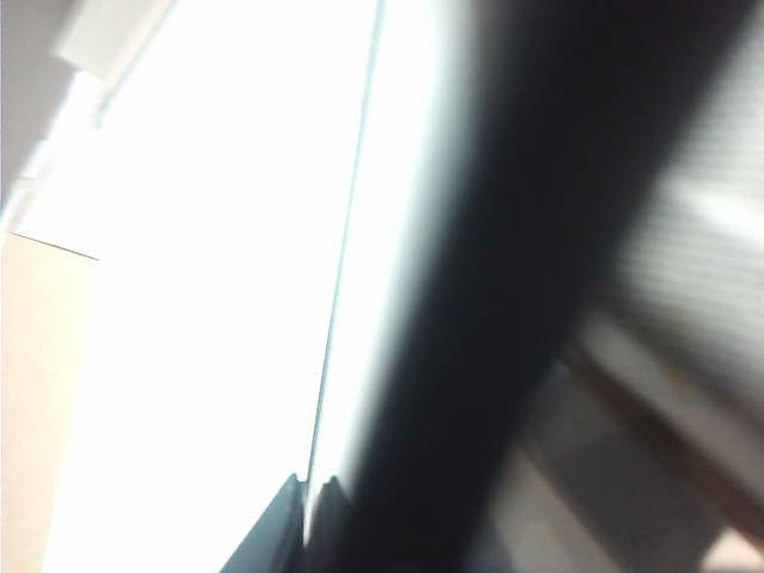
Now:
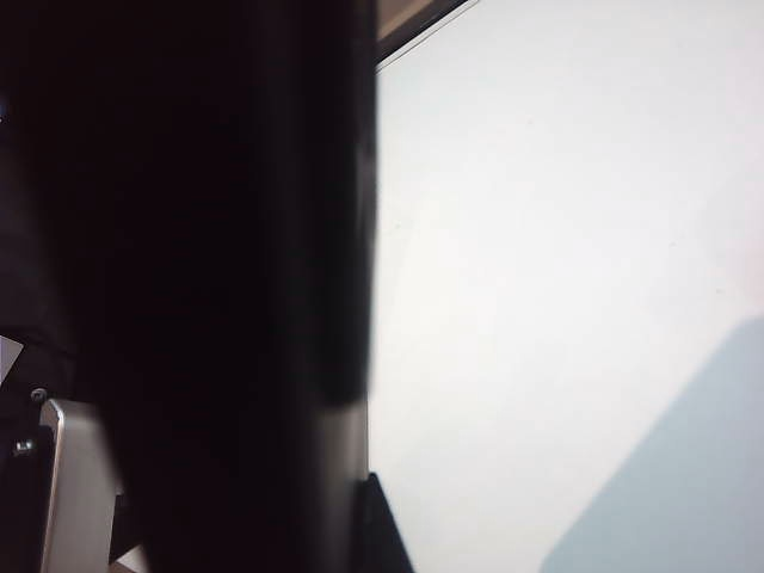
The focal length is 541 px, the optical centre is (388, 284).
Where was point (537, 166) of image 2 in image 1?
[180, 182]
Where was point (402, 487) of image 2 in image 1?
out of view
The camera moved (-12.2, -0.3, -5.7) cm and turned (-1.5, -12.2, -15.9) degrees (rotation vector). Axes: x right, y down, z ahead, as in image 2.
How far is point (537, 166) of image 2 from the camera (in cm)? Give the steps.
Match in image 1: (180, 182)
Lens distortion: small
Corrected for the turn = (180, 182) rotated by (1.5, 12.2, 15.9) degrees = (337, 137)
Parallax in x = 337 - 537 = -200 px
Pixels from centre = 337 - 388 = -51 px
Depth = (focal length · move right - pixels from centre · move ahead) / parallax = (541 · (-12.2) - (-51) · (-5.7)) / (-200) = (-6600.2 - 290.7) / (-200) = -6890.9 / (-200) = 34.5 cm
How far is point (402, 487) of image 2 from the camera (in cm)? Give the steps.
Match in image 1: out of view, so can't triangulate
Depth ≈ 30.0 cm
